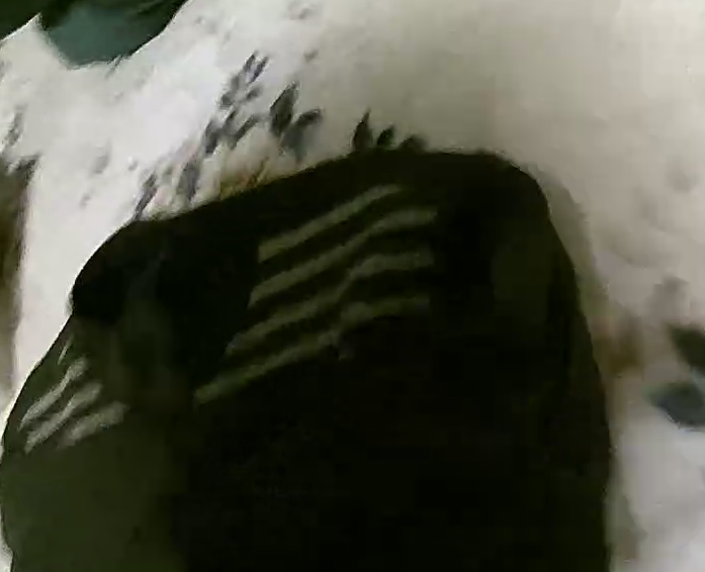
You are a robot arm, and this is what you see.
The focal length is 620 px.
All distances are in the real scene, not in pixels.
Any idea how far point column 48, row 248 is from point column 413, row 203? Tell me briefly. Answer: That's roughly 14.8 inches.
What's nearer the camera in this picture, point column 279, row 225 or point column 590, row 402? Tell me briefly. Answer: It's point column 590, row 402.
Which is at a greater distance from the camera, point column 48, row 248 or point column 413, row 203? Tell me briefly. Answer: Point column 48, row 248 is more distant.
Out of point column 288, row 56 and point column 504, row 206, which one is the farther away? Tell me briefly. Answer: I think point column 288, row 56.
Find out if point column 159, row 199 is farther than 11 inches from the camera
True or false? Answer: True.
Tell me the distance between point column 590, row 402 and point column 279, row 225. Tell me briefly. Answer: Straight line: 7.4 inches.
